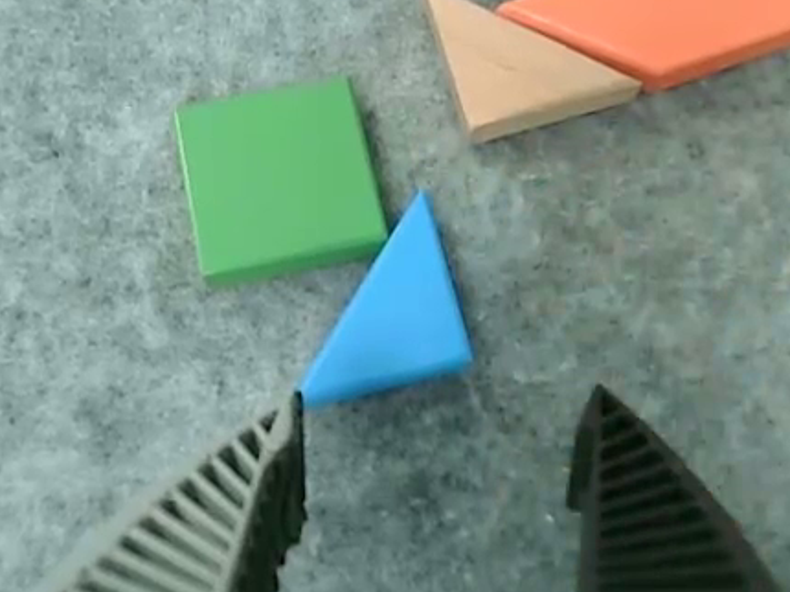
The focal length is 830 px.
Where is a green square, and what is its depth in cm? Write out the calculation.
Pixel: (282, 190)
Opposite edges: (264, 90), (297, 269)
Size in the image = √((297 − 264)² + (269 − 90)²) = 182 px
Actual size ≈ 3.2 cm
Distance = focal length × actual size / size in the image = 830 × 3.2 / 182 = 14.6 cm
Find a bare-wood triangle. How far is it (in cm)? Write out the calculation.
Pixel: (519, 79)
Opposite edges: (482, 141), (534, 31)
Size in the image = √((534 − 482)² + (141 − 31)²) = 122 px
Actual size ≈ 2.3 cm
Distance = focal length × actual size / size in the image = 830 × 2.3 / 122 = 15.6 cm
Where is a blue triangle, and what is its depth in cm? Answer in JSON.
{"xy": [399, 333], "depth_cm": 13.2}
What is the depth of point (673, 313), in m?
0.147
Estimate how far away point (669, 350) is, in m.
0.145
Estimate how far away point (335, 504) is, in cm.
13.6
